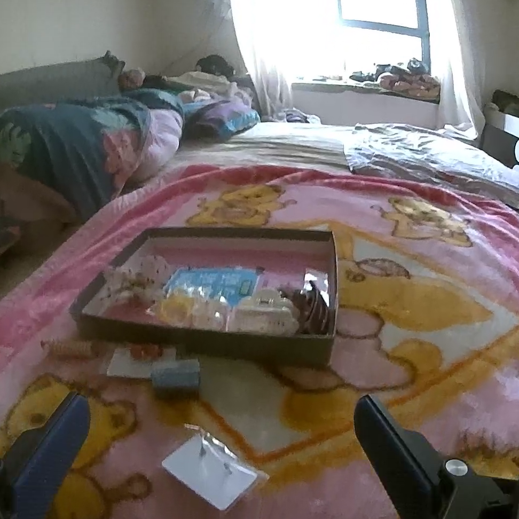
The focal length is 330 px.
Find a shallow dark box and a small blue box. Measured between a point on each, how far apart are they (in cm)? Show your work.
Shallow dark box: pixel (204, 342), depth ≈ 32.4 cm
Small blue box: pixel (176, 374), depth ≈ 28.2 cm
Gap across the image ≈ 3.3 cm
Depth gap = 32.4 - 28.2 = 4.2 cm
Total distance = sqrt(gap across the image^2 + depth gap^2) = sqrt(3.3^2 + 4.2^2) = 5.3 cm
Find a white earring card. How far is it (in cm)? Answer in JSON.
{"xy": [210, 471], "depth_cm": 21.8}
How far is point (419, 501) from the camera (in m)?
0.062
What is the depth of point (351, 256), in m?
0.463
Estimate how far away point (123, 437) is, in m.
0.260
